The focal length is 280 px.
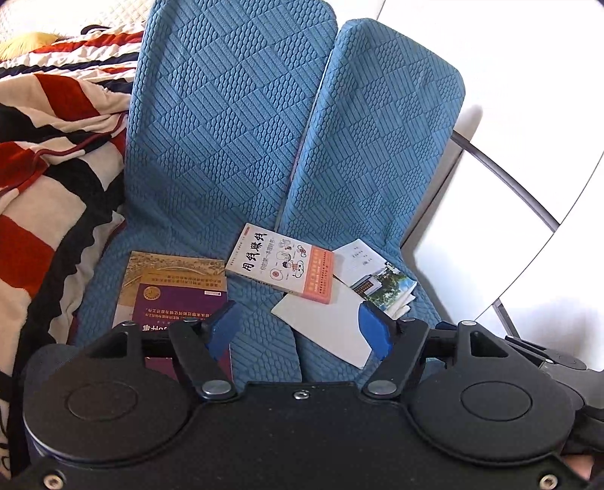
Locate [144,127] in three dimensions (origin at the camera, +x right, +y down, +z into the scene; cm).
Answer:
(-31.2, -23.3, 46.7)

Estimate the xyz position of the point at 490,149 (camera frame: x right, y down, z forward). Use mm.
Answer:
(483, -244, 581)

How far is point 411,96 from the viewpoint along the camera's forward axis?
52.0 centimetres

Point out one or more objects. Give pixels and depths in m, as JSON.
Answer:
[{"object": "white-and-orange book", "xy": [281, 264], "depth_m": 0.589}]

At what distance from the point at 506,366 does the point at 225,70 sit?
56.2cm

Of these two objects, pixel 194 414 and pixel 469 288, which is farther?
pixel 469 288

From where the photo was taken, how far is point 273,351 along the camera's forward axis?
0.442 meters

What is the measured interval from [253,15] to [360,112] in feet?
0.942

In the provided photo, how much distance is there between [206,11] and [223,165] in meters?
0.321

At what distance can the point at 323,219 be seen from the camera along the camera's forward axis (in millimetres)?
661

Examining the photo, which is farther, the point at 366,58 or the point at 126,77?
the point at 126,77

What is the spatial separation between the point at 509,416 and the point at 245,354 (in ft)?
1.391

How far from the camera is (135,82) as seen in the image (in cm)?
40.8

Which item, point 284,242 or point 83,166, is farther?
point 284,242

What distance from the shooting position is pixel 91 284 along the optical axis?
402 mm

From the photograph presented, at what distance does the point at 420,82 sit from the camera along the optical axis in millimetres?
502

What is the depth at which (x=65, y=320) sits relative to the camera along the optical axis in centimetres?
30.9

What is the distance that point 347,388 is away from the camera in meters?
0.063
